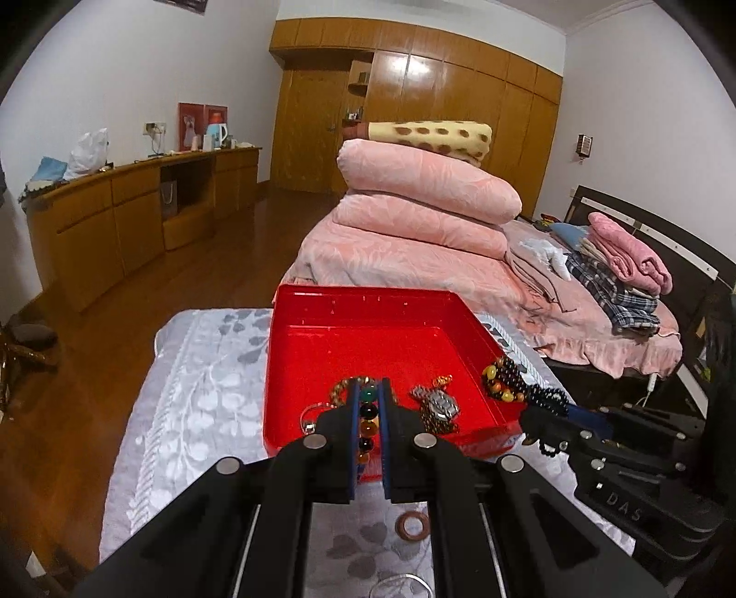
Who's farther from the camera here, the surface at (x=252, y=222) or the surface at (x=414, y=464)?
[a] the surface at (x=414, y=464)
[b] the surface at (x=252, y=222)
[b]
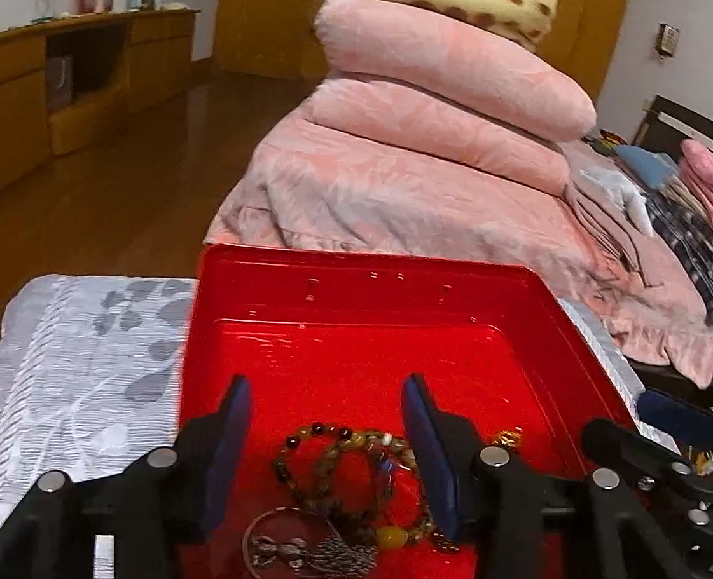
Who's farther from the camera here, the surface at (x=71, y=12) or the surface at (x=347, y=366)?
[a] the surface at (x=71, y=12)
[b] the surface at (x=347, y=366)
[a]
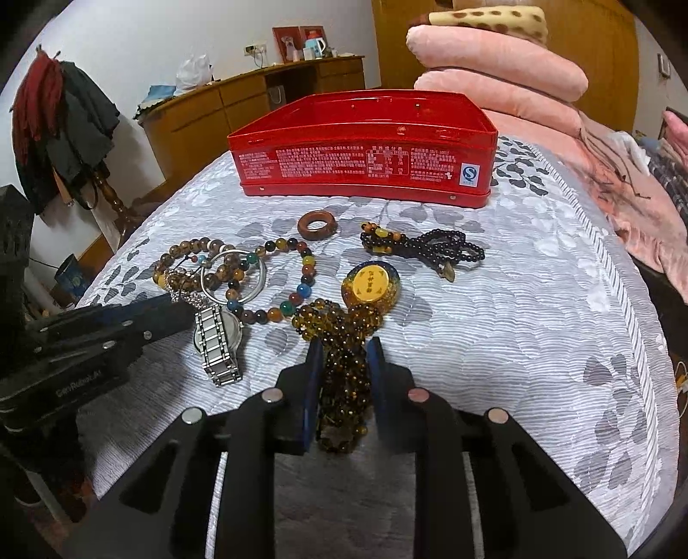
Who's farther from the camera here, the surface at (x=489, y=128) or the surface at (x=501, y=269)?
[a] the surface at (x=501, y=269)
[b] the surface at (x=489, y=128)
[b]
